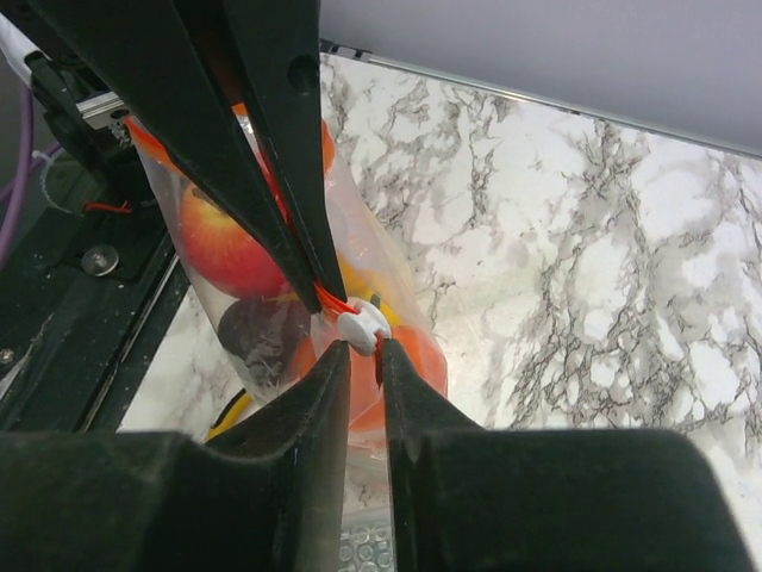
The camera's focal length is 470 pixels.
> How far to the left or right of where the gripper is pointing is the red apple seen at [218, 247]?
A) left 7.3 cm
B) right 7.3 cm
A)
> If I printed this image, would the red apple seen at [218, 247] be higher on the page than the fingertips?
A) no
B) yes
B)
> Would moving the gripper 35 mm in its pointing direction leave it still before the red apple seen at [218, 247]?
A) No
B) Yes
B)
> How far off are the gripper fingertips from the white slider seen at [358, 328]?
0.8 cm
